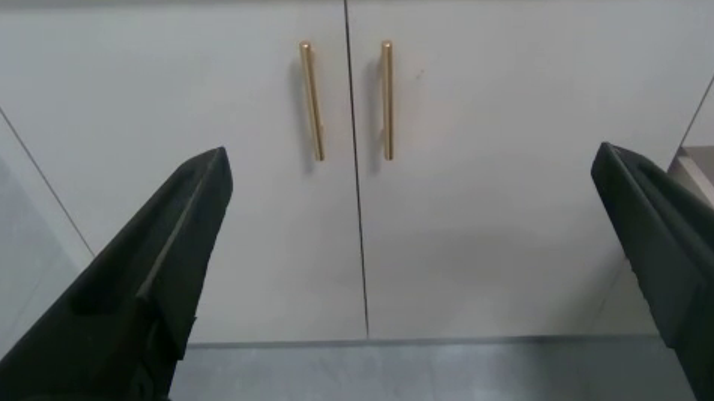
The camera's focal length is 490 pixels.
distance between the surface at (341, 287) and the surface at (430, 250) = 166 mm
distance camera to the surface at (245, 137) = 585 mm
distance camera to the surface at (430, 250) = 738 mm
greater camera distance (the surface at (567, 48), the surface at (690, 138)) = the surface at (690, 138)
